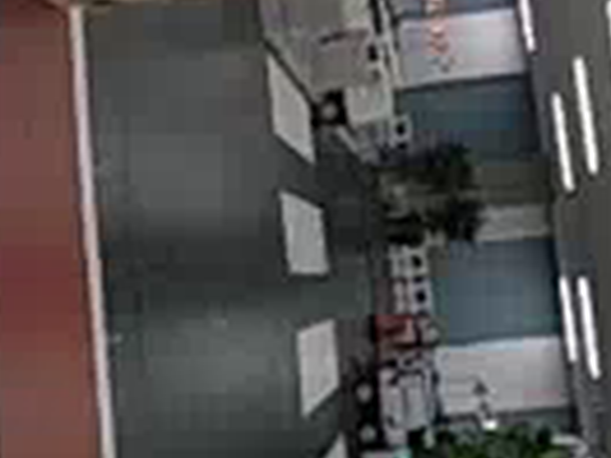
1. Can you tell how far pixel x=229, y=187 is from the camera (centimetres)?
500.3 centimetres
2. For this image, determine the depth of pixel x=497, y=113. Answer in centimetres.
988.6 centimetres
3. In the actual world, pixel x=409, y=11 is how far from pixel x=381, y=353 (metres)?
3.430 metres
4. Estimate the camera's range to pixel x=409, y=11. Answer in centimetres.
981.1 centimetres
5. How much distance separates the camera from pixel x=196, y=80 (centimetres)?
458.1 centimetres
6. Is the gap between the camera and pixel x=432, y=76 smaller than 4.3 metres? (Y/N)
N
